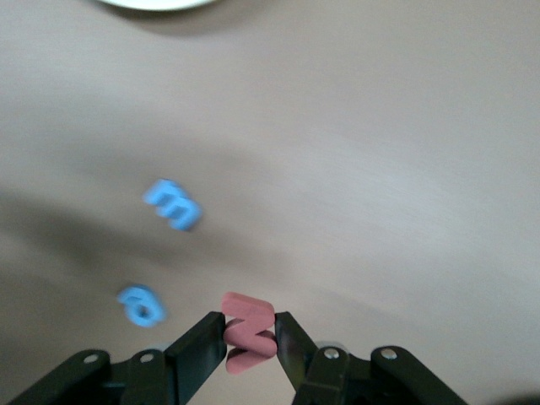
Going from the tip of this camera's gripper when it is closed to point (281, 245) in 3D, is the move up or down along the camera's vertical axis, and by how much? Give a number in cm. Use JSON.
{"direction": "up", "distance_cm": 2.6}

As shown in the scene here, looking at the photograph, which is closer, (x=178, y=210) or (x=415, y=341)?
(x=178, y=210)

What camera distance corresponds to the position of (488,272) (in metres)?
0.270

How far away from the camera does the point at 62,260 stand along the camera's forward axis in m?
0.260

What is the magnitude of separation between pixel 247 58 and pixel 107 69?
0.351 feet

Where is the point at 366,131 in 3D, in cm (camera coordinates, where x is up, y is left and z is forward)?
(5.7, -7.4, 25.6)

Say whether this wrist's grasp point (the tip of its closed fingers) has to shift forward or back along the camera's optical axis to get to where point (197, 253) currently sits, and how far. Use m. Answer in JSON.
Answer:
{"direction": "forward", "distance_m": 0.099}

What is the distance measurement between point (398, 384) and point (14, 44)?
32.3 cm

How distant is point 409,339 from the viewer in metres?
0.274

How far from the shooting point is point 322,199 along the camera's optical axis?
10.26 inches

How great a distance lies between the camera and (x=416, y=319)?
10.74 inches

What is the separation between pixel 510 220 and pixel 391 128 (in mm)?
127

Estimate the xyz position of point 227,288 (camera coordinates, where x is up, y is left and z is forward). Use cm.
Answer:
(-6.9, 3.6, 26.6)

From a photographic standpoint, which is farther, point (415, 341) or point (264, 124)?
point (415, 341)

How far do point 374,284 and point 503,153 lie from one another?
148 millimetres

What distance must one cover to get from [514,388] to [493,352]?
38 mm

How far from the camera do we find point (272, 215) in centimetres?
26.1

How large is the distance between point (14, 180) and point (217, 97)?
171 mm

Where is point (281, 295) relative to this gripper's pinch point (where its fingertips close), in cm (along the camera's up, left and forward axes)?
(-1.6, -1.9, 10.4)

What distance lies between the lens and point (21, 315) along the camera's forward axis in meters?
0.263

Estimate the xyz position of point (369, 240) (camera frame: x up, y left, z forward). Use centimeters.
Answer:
(-3.0, -7.9, 26.5)

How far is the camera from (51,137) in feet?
0.821

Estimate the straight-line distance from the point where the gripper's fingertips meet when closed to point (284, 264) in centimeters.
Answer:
10.4

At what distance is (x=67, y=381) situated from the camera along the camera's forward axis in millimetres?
96
